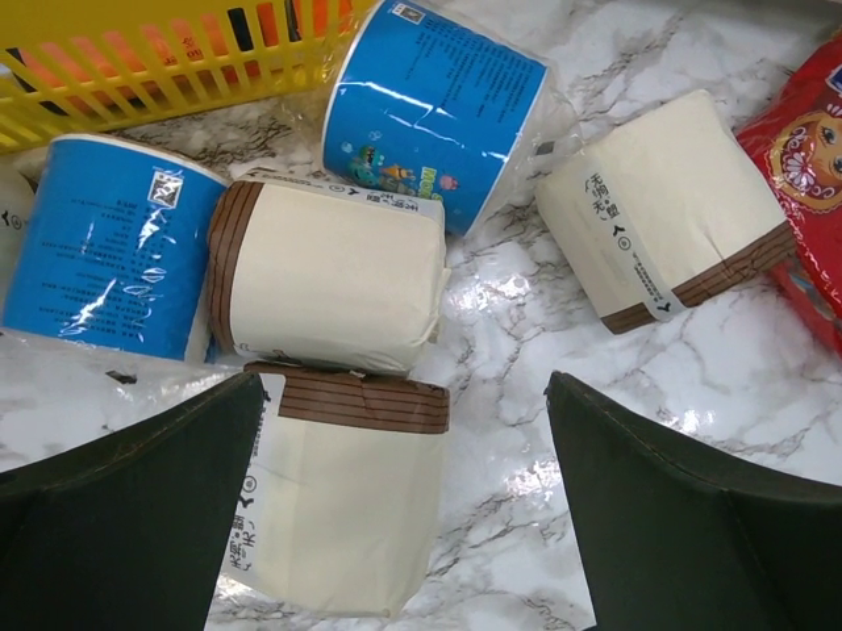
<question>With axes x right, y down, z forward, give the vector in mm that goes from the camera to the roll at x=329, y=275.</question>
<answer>(-46, -22, 248)</answer>
